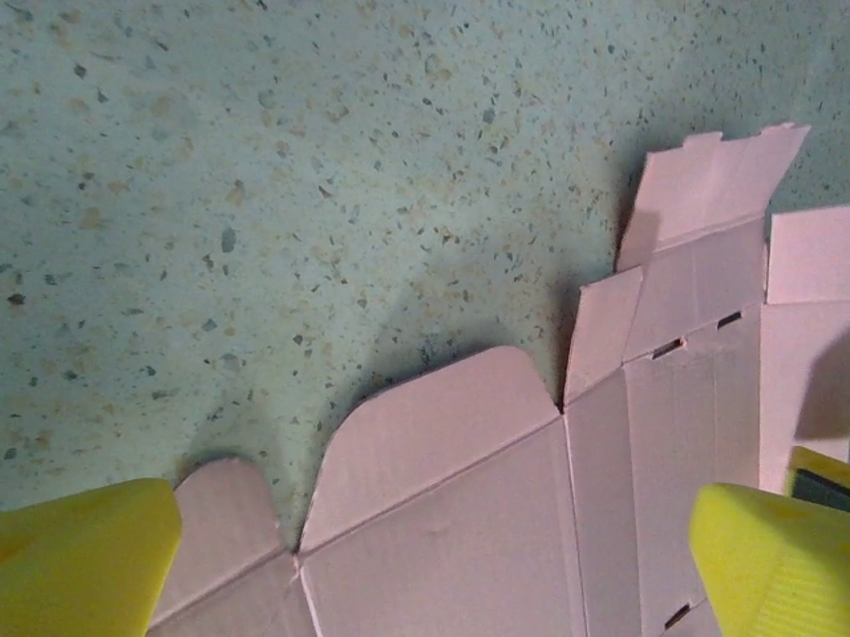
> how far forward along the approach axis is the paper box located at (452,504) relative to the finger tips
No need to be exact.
approx. 2 inches
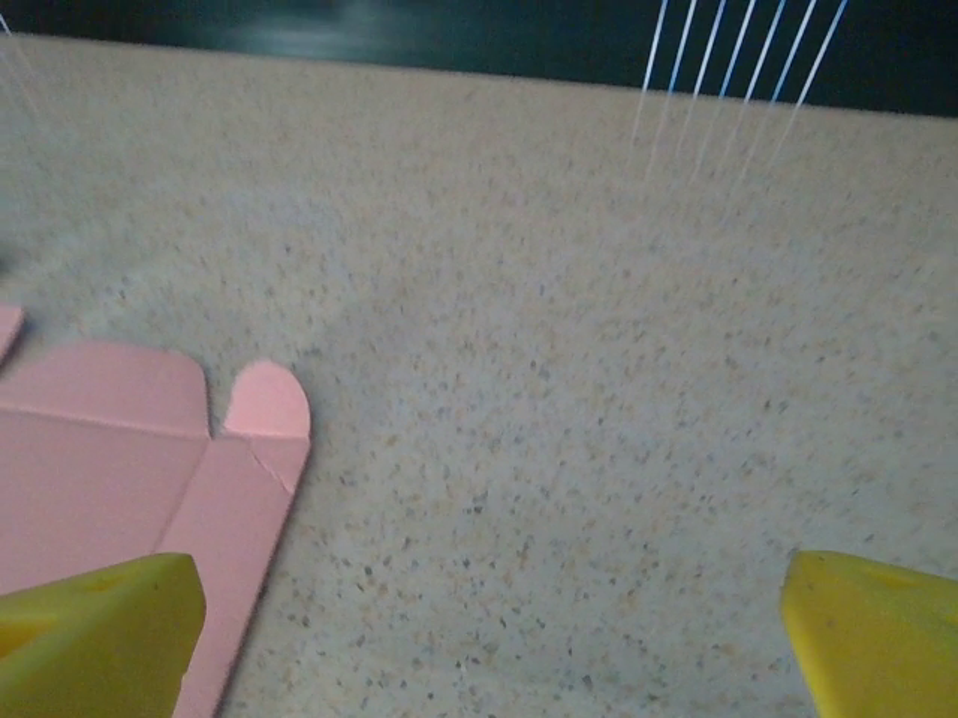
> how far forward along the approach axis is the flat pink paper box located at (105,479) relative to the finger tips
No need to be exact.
approx. 4 inches
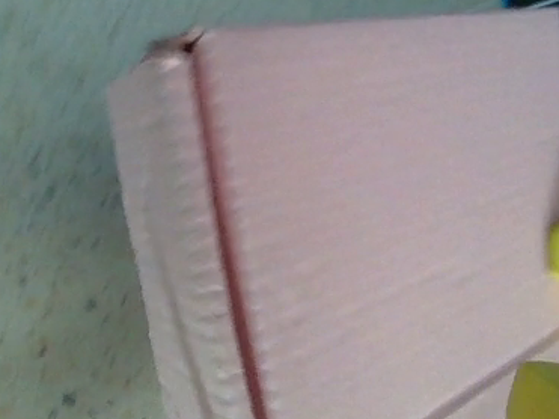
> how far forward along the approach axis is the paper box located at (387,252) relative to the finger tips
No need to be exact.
approx. 2 inches
